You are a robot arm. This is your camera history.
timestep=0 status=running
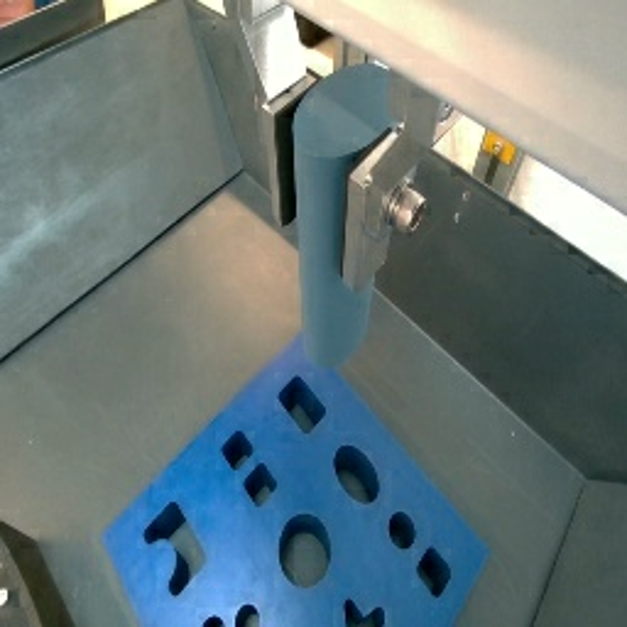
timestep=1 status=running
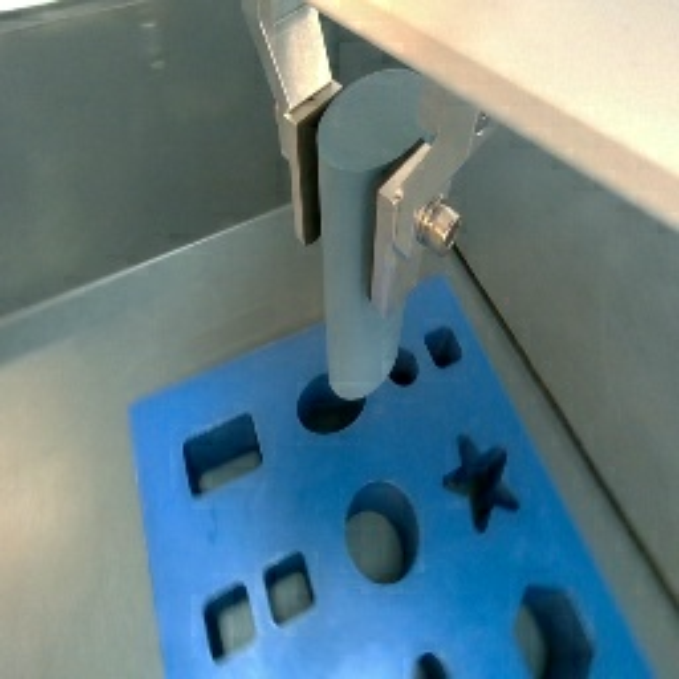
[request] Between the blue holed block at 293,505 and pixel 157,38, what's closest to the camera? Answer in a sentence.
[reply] The blue holed block at 293,505 is the nearer one.
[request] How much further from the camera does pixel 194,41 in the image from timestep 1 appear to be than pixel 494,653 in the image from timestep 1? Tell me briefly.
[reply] By about 81 millimeters.
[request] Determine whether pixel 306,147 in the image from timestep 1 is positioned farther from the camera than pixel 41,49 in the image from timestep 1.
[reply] Nope.
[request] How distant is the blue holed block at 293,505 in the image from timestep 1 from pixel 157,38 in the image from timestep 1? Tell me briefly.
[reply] ~251 millimeters
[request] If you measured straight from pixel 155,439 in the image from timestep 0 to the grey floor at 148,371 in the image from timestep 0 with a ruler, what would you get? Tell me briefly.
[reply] ~66 millimeters
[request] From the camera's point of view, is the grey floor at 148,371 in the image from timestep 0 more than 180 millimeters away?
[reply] Yep.
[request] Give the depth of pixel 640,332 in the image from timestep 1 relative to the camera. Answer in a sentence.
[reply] Its depth is about 288 millimeters.
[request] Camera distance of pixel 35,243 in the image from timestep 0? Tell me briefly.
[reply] Somewhere near 453 millimeters.
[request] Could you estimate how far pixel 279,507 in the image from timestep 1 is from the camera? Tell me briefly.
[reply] Depth: 235 millimeters.
